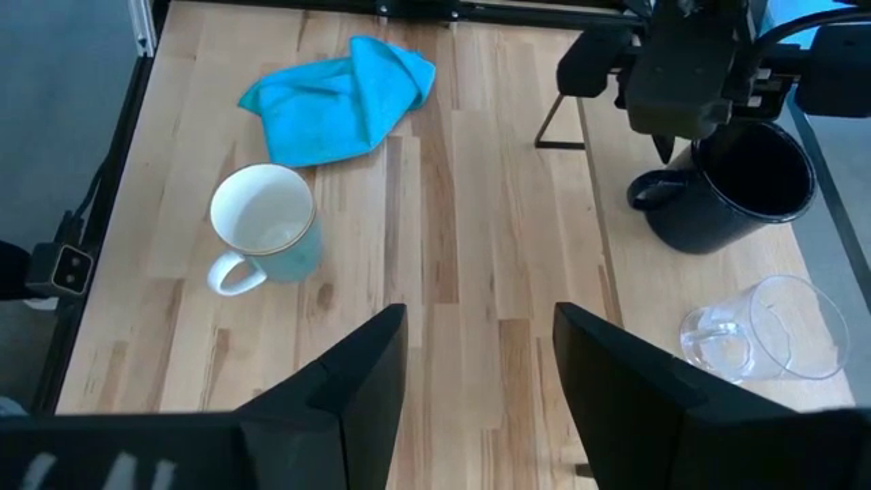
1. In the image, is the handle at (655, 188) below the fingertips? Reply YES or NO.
NO
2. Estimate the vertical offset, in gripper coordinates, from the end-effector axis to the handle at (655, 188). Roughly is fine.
0.03 m down
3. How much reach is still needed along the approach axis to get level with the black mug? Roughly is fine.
about 0.29 m
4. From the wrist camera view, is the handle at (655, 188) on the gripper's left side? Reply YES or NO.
NO
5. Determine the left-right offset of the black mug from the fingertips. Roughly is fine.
0.25 m right
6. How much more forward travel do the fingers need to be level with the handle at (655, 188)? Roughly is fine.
about 0.26 m
